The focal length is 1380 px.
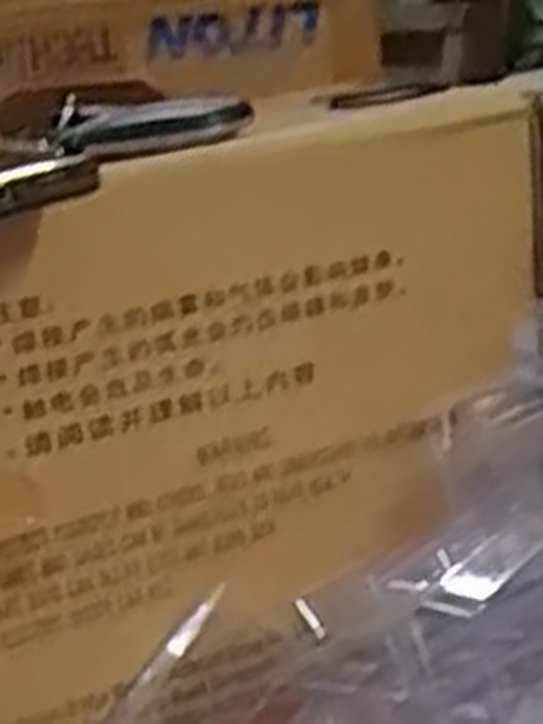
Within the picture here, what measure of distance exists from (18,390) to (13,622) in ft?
0.269

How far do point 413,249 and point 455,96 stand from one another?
6.2 cm

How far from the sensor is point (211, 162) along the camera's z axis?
1.518 feet

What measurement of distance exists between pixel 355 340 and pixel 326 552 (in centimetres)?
8.1

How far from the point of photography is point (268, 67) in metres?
0.711

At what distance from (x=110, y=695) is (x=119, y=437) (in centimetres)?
9.5

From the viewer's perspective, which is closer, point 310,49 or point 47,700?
point 47,700

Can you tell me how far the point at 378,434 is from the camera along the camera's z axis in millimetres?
524

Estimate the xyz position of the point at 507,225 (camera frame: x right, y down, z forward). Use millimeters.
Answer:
(88, -51, 531)

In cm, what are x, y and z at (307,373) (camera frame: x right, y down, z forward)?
(1.3, 0.4, 50.4)

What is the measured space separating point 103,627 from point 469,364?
0.173m

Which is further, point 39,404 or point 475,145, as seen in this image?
point 475,145

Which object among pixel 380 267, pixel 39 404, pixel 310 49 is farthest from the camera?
pixel 310 49

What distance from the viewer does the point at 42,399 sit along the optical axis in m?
0.454

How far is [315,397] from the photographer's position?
0.508m

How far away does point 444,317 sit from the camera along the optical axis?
52.9 cm

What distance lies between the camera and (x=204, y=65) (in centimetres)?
70.8

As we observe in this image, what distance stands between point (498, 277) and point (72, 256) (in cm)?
17.7

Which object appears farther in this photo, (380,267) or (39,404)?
(380,267)

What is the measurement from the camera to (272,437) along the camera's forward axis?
0.502m

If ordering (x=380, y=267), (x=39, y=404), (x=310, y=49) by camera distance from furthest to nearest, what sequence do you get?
(x=310, y=49) → (x=380, y=267) → (x=39, y=404)

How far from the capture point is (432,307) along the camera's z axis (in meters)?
0.525

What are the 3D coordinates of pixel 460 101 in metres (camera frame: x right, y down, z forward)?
(0.070, -0.098, 0.528)
